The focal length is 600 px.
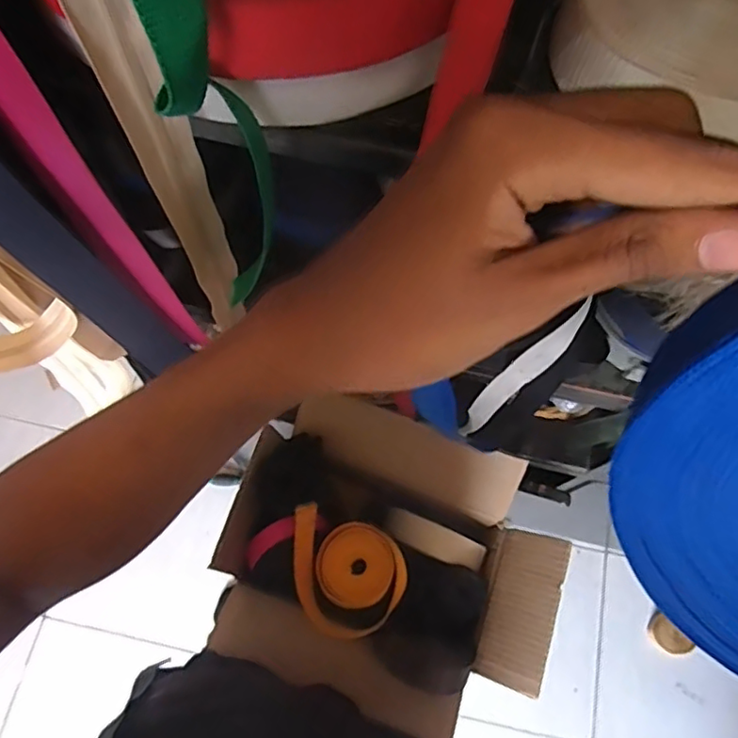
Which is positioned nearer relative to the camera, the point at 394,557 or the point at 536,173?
the point at 536,173

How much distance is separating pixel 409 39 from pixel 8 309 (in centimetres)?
34.4

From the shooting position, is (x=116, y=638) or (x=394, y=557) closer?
(x=394, y=557)

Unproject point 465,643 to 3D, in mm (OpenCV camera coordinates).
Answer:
(115, 327, 714)

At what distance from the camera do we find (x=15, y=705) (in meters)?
1.205

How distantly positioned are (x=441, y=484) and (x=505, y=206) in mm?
667

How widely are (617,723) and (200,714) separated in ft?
3.713

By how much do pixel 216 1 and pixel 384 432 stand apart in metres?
0.581

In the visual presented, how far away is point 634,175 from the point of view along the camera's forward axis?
134mm

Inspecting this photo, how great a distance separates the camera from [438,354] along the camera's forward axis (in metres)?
0.163

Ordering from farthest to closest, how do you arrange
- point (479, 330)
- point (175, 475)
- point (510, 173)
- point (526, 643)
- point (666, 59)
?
point (526, 643)
point (666, 59)
point (175, 475)
point (479, 330)
point (510, 173)

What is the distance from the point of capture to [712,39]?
0.263 m

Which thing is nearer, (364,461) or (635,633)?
(364,461)

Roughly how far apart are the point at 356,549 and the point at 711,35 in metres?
0.579

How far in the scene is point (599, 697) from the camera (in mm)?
1262

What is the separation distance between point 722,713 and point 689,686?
0.258 ft

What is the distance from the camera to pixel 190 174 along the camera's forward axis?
295 mm

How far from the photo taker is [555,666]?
1307 millimetres

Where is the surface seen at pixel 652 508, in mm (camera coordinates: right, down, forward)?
(82, 40, 172)

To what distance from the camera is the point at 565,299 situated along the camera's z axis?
0.152 meters

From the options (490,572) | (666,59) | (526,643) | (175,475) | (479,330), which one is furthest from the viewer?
(490,572)

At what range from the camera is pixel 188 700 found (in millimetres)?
466

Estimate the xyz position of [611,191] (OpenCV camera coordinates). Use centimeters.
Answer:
(5.5, -4.0, 13.7)
